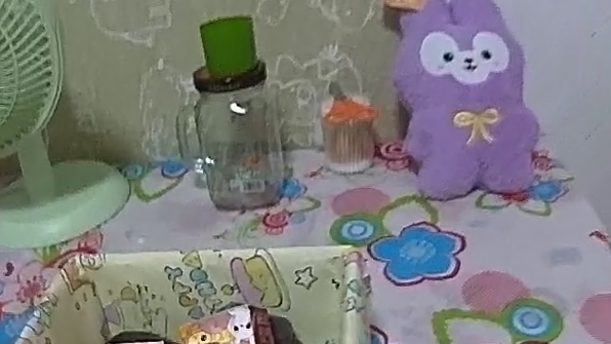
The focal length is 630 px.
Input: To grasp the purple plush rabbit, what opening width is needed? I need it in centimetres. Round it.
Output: 12
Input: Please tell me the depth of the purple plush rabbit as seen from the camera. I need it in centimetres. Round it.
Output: 62
